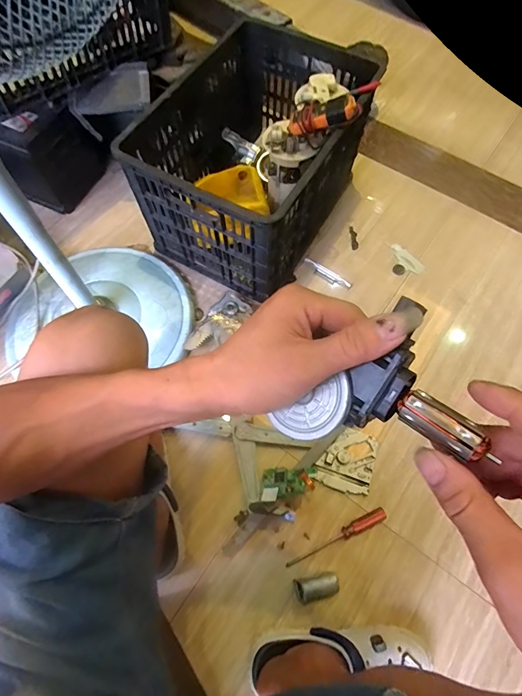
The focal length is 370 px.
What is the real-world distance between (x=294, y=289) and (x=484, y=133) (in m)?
1.156

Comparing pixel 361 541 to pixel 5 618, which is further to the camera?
pixel 361 541

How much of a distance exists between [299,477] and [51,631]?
41.8 centimetres

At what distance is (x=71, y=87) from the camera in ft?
2.400

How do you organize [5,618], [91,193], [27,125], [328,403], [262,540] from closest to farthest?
[328,403], [5,618], [262,540], [27,125], [91,193]

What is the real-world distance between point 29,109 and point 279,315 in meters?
0.786

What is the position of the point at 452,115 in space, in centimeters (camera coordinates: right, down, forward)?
(55.0, -66.9, 106.9)

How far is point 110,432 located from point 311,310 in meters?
0.157

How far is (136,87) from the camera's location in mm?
745

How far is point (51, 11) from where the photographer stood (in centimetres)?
30.3

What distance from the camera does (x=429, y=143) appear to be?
3.378 ft

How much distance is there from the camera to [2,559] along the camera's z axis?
0.975 feet

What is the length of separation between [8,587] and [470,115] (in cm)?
140.6

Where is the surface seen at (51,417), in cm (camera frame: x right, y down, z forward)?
(-13.9, 4.6, 24.6)

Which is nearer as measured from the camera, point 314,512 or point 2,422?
point 2,422

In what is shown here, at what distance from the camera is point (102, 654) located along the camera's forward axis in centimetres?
33.8

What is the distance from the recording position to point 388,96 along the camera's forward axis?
1.072 m

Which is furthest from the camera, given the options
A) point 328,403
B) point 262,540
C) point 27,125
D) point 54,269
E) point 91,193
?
point 91,193

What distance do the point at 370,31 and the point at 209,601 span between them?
1581 millimetres

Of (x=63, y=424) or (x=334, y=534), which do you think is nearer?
(x=63, y=424)

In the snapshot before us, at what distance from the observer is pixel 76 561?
0.311 metres

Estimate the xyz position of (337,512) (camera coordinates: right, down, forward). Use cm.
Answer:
(13.6, 29.3, 66.3)

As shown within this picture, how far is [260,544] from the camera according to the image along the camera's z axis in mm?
644
